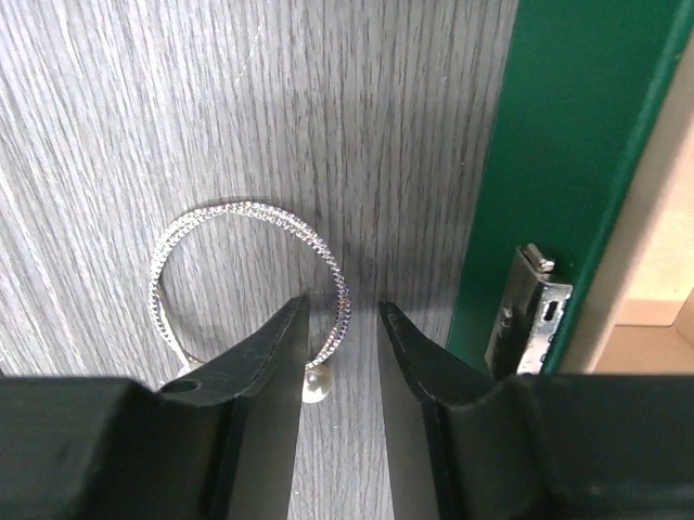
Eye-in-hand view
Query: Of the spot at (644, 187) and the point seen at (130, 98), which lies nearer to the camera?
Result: The spot at (644, 187)
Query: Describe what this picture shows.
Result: Two dark gripper fingers are over a sparkling, ring-shaped piece of jewellery on a grey wood-grain surface, beside a green-edged object with a metal latch and a cardboard box.
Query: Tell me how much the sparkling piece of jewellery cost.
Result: I can't tell its price from a photo.
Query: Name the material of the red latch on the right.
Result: The latch is silver, and looks like metal.
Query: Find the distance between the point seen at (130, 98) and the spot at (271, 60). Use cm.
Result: 3.9 centimetres
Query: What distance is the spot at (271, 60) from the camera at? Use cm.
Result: 11.0 centimetres
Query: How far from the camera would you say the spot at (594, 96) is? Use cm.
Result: 7.5 centimetres
